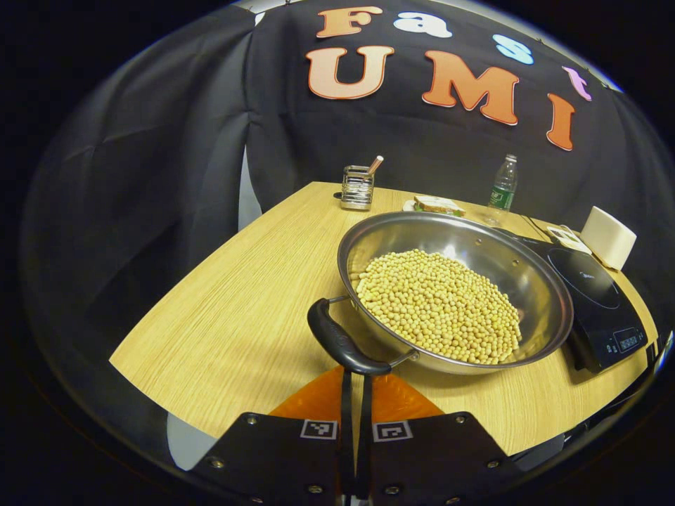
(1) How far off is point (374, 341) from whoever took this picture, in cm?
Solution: 20.2 centimeters.
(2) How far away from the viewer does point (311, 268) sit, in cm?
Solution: 30.7 centimeters.
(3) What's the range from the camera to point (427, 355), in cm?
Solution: 11.9 centimeters.
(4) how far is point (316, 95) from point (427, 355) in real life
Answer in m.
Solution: 0.904 meters.
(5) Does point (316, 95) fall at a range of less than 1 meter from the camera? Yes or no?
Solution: Yes.
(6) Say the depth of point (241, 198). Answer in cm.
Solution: 79.0 centimeters.
